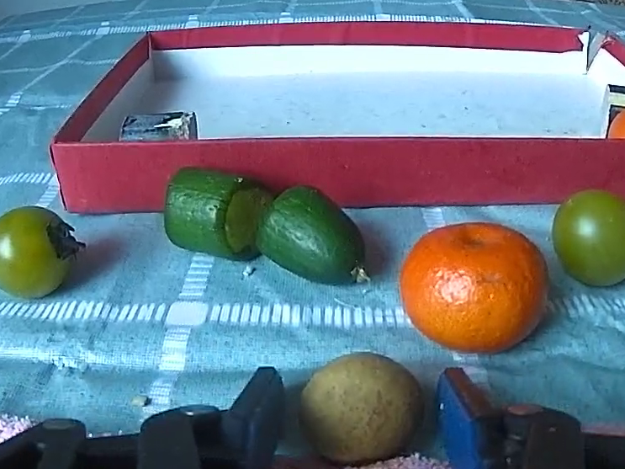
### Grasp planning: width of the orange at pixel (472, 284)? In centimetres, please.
~4.4 centimetres

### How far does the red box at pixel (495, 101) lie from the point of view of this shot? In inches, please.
~14.7 inches

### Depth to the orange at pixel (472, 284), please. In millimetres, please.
~174 millimetres

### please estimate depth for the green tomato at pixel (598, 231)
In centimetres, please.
~20.4 centimetres

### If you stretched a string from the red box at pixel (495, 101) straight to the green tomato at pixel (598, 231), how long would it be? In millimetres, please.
~187 millimetres

